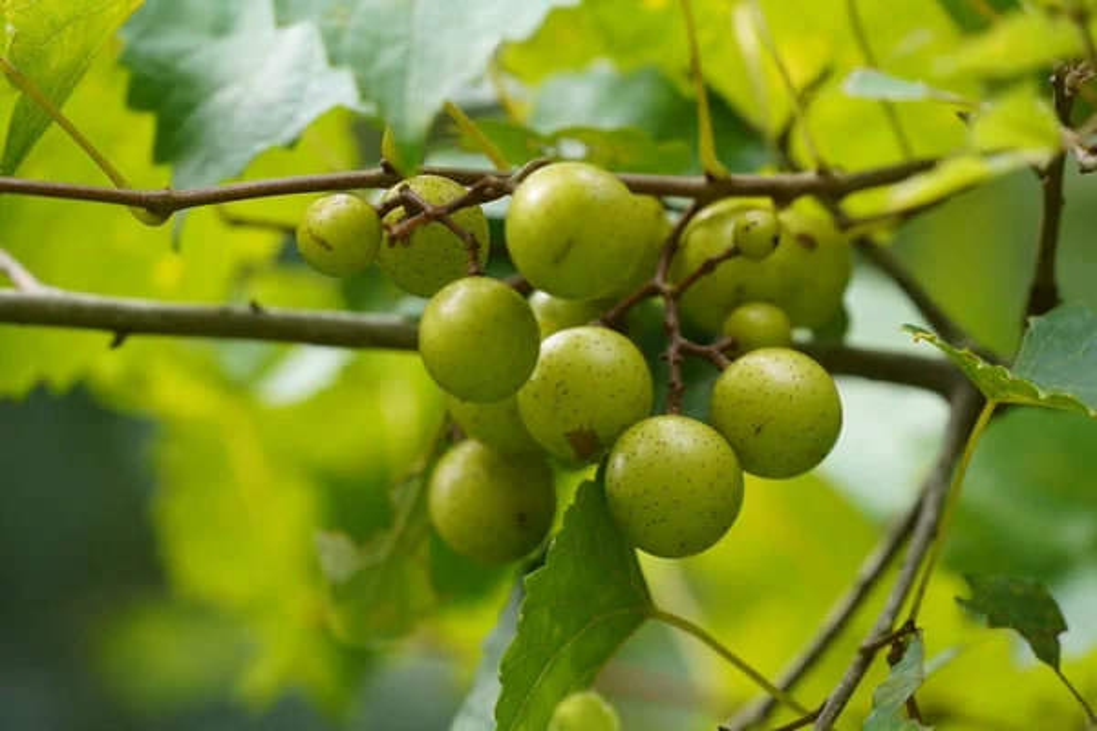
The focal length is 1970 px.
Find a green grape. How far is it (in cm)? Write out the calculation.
Pixel: (673, 487)
Endpoints: (646, 419), (699, 552)
Size in pixels = √((699 − 646)² + (552 − 419)²) = 143 px
True size ≈ 2.2 cm
Depth = focal length × true size ÷ size in pixels = 1970 × 2.2 ÷ 143 = 30.3 cm
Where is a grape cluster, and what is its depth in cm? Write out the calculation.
Pixel: (595, 366)
Endpoints: (304, 256), (836, 404)
Size in pixels = √((836 − 304)² + (404 − 256)²) = 552 px
True size ≈ 8.8 cm
Depth = focal length × true size ÷ size in pixels = 1970 × 8.8 ÷ 552 = 31.4 cm
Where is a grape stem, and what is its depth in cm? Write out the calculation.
Pixel: (728, 656)
Endpoints: (651, 607), (807, 713)
Size in pixels = √((807 − 651)² + (713 − 607)²) = 189 px
True size ≈ 3.2 cm
Depth = focal length × true size ÷ size in pixels = 1970 × 3.2 ÷ 189 = 33.4 cm
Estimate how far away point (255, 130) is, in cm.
34.8
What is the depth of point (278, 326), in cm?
38.3
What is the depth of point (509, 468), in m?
0.350
